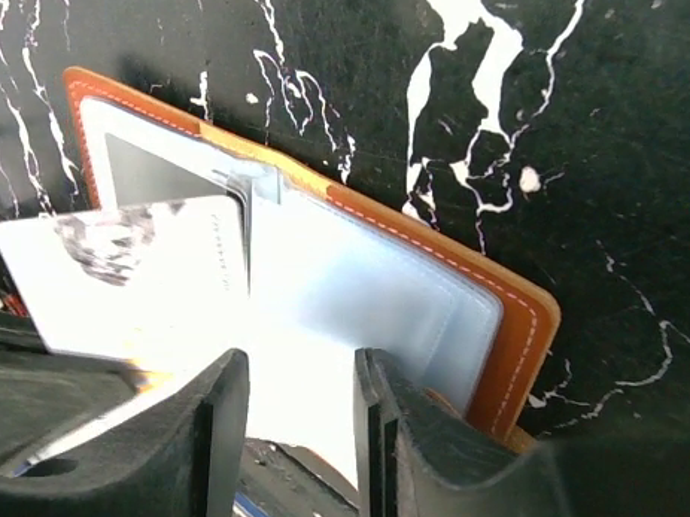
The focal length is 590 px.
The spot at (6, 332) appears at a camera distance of 5.9 in.
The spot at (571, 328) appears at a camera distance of 4.5 in.
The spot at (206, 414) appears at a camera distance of 3.9 in.
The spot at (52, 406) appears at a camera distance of 6.0 in.
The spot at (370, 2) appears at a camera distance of 4.4 in.
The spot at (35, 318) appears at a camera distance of 5.7 in.
